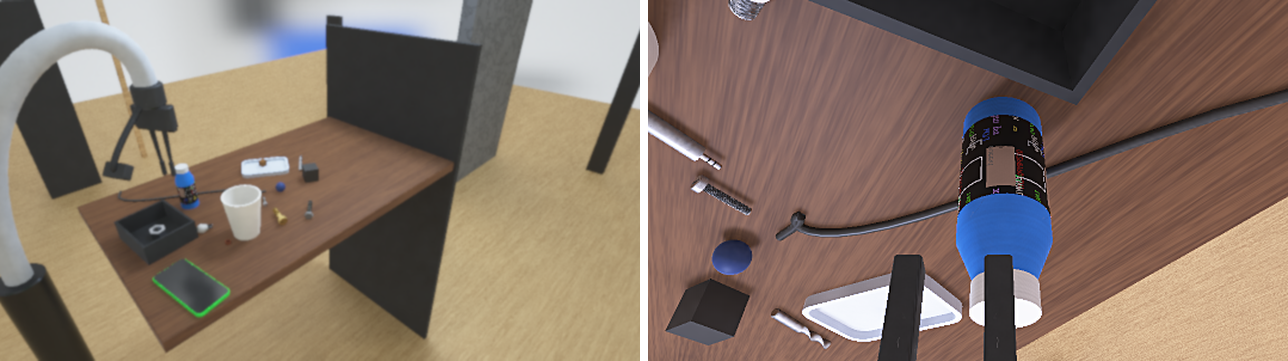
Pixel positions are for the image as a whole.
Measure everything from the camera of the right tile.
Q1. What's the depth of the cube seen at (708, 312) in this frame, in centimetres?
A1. It's about 39.6 centimetres away.

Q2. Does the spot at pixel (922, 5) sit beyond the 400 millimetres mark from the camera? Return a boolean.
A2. False

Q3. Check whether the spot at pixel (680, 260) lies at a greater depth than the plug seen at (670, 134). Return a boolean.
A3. True

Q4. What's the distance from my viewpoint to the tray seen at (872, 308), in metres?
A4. 0.440 metres, roughly.

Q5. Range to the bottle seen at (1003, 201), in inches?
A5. Roughly 7.5 inches.

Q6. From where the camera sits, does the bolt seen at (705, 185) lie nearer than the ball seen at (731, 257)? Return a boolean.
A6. True

